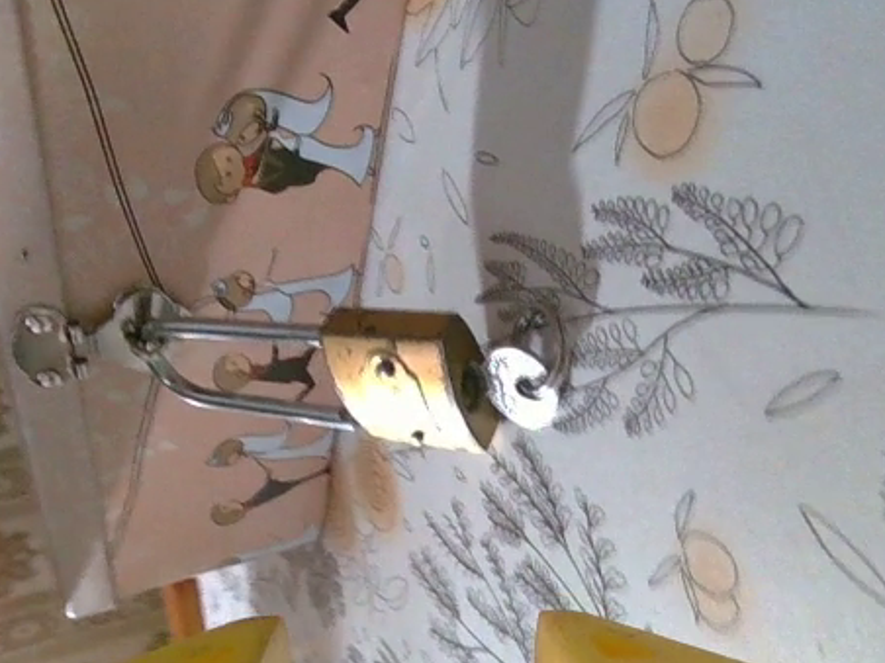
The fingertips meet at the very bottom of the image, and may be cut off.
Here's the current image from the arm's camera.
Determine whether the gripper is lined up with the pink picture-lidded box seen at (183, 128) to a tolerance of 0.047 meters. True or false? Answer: false
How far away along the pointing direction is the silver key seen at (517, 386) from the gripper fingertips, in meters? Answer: Looks like 0.053 meters.
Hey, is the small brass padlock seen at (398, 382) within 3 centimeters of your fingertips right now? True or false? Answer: false
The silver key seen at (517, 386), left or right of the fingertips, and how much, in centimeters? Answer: It comes to 2.0 centimeters right.
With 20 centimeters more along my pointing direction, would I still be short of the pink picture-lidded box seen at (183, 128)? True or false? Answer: false
